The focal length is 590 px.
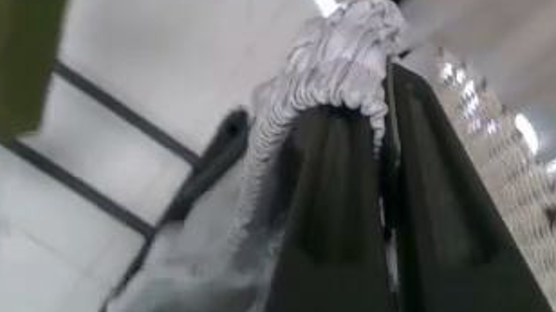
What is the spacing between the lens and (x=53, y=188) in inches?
33.89

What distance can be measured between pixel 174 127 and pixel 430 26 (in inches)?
24.36

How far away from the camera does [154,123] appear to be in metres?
0.968

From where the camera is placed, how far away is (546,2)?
3.523 ft

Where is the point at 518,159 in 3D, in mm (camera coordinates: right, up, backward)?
(296, -4, -699)

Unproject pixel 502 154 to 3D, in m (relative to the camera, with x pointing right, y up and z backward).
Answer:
(0.281, 0.003, -0.712)

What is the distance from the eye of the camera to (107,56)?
0.978 meters

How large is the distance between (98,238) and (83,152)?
0.133m

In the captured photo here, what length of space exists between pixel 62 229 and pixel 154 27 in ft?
1.284

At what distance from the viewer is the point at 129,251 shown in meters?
0.874

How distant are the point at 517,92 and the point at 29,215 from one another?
994mm

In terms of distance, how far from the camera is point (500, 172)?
72.5 centimetres

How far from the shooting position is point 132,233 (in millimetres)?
885

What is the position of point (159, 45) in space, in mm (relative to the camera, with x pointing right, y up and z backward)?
(-206, 196, -1030)

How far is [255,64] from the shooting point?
3.643 feet

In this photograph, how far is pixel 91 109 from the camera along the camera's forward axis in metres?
0.930
